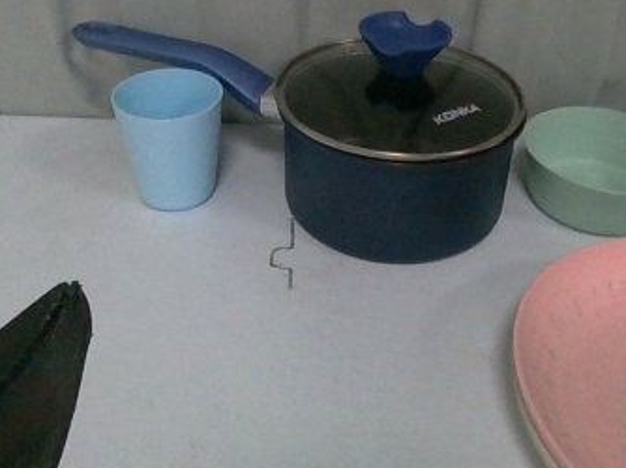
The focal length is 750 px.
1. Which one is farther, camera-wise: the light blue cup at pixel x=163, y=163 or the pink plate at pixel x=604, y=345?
the light blue cup
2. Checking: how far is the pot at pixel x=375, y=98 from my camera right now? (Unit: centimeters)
~50.0 cm
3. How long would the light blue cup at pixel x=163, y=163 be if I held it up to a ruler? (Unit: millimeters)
~102 mm
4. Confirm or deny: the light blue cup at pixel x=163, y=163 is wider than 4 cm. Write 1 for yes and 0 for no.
1
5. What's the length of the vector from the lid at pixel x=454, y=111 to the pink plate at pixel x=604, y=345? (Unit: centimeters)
~16.4 cm
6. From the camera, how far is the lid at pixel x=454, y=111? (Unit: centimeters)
~47.7 cm
